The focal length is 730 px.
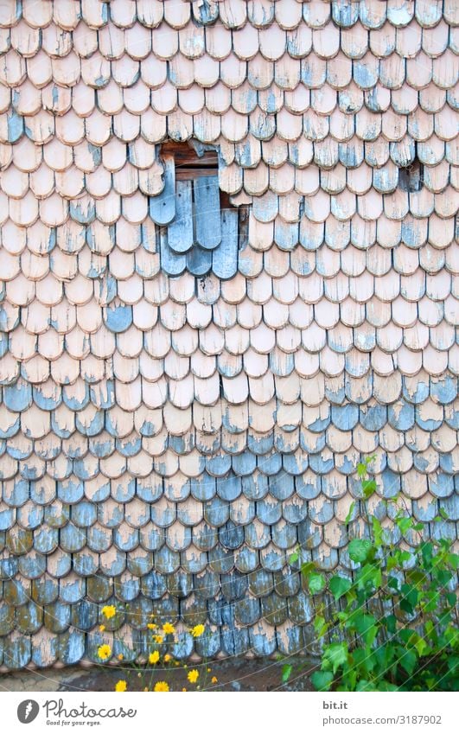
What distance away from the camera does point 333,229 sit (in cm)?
334

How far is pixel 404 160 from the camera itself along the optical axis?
131 inches

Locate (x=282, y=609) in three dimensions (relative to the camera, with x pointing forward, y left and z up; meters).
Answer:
(3.37, -0.24, -1.12)

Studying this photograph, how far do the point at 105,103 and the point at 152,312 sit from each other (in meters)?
0.94

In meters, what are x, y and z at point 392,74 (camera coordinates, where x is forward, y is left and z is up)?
(3.28, -0.73, 1.30)

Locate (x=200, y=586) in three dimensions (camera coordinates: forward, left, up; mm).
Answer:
(3371, 131, -1009)

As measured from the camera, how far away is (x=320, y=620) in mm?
3041

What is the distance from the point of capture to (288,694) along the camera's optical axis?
2992mm

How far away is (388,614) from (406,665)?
395 millimetres

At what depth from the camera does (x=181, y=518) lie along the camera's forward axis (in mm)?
3363

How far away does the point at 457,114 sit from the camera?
10.9ft

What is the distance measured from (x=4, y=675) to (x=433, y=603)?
6.38 feet

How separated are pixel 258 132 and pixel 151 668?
2468 mm

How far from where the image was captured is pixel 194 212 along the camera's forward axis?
10.9ft

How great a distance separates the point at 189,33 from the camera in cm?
321

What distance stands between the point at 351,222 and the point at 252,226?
0.45 metres

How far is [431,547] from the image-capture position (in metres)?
3.26

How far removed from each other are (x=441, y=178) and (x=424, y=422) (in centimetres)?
112
